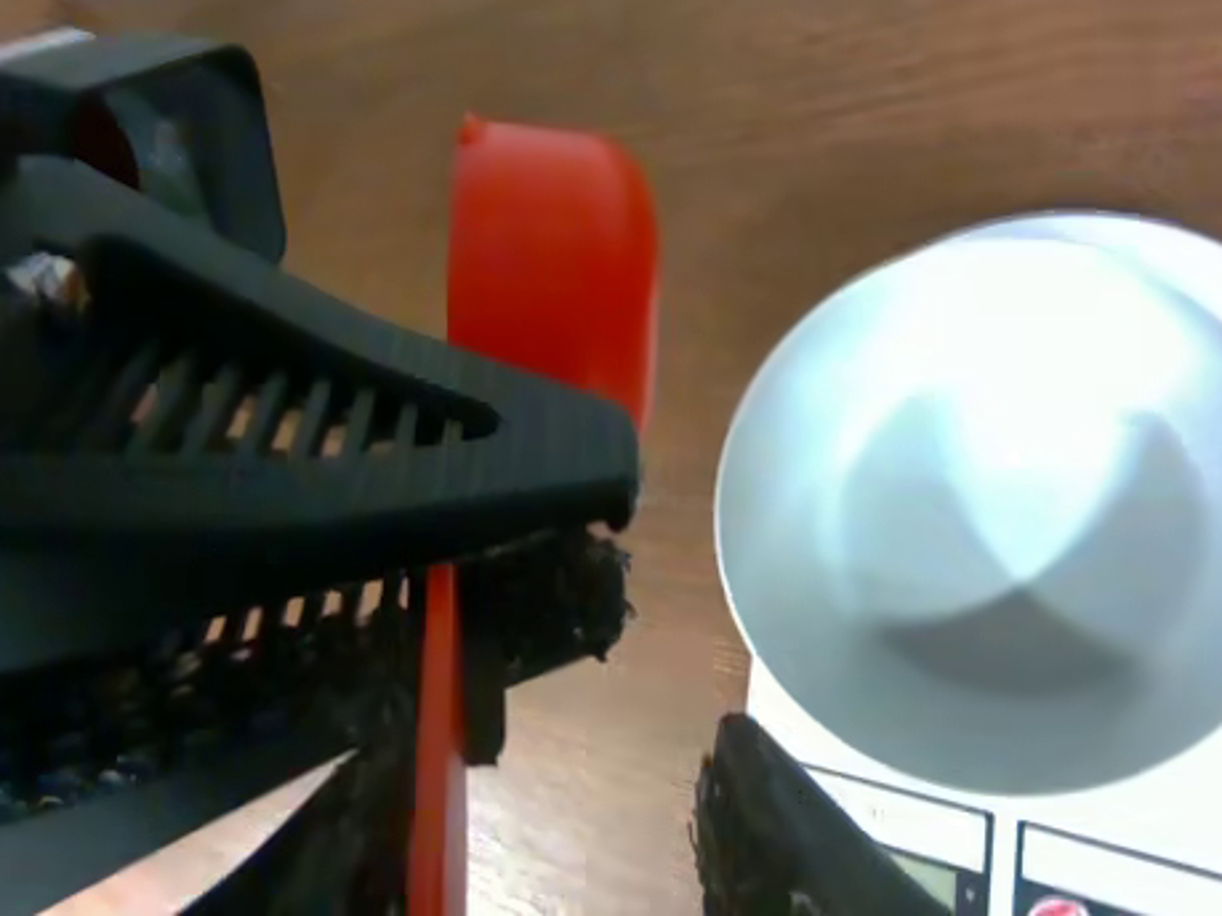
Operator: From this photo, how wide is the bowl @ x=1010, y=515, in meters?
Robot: Probably around 0.117 m.
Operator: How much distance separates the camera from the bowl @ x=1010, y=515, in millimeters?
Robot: Roughly 219 mm from the viewpoint.
